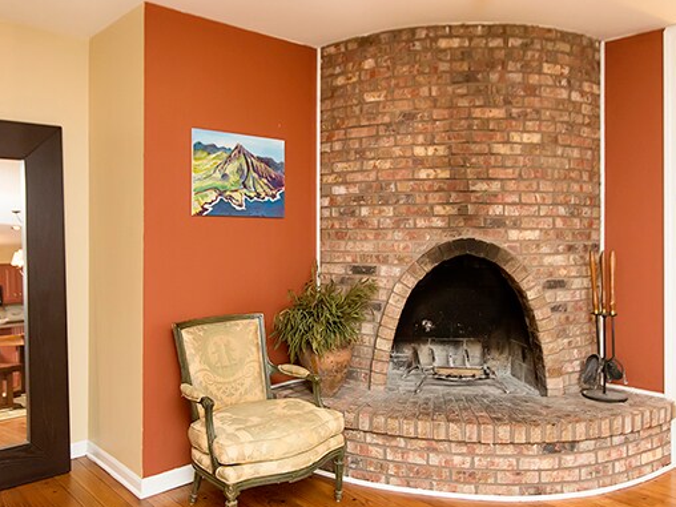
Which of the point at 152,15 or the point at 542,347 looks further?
the point at 542,347

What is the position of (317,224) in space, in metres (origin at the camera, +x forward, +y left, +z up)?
(4.05, 0.15, 0.20)

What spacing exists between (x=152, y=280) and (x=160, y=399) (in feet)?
2.22

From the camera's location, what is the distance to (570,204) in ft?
12.4

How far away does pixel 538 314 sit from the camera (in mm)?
3692

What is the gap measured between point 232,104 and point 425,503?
2.53 metres

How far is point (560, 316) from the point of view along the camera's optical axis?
3755 millimetres

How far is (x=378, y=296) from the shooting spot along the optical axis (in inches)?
148

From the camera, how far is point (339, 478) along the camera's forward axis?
10.1 feet

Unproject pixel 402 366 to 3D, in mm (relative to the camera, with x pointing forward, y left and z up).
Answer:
(4102, -452, -797)

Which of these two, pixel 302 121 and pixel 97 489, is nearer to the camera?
pixel 97 489

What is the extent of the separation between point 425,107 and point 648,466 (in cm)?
251

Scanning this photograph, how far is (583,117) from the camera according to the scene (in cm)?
383

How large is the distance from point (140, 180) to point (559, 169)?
255cm

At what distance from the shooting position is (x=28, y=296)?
3349 millimetres

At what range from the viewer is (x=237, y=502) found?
2872mm

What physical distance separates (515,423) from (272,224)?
6.13ft

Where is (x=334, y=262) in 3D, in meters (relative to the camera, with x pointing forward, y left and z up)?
(3.96, 0.03, -0.06)

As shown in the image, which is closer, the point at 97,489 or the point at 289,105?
the point at 97,489

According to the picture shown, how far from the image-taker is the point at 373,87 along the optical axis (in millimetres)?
3786

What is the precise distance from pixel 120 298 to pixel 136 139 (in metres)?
0.92
